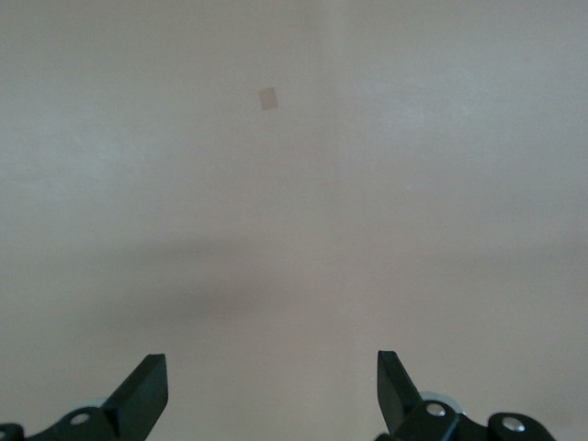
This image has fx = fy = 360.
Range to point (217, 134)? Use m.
~0.52 m.
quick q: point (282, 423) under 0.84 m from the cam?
Yep.
